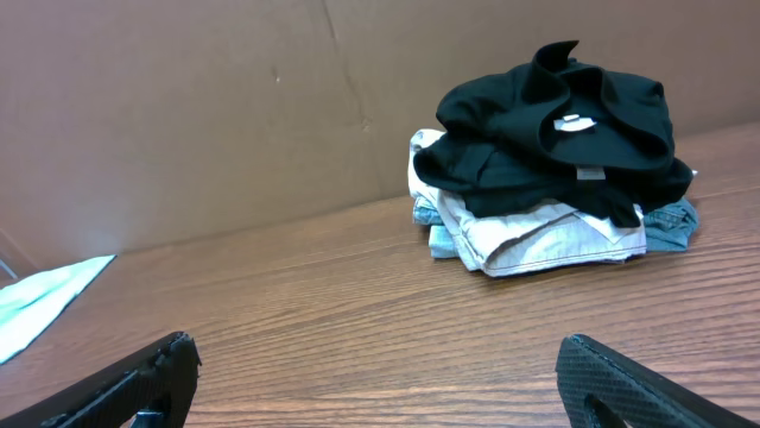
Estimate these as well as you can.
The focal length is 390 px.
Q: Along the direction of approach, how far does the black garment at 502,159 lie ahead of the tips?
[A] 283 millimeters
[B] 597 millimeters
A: A
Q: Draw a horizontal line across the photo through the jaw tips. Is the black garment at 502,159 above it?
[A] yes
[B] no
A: A
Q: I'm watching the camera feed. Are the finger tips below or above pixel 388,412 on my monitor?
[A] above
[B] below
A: A
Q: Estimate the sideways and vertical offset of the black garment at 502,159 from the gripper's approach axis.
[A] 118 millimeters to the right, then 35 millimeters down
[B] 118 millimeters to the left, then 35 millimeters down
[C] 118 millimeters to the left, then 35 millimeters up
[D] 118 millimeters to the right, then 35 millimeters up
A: A
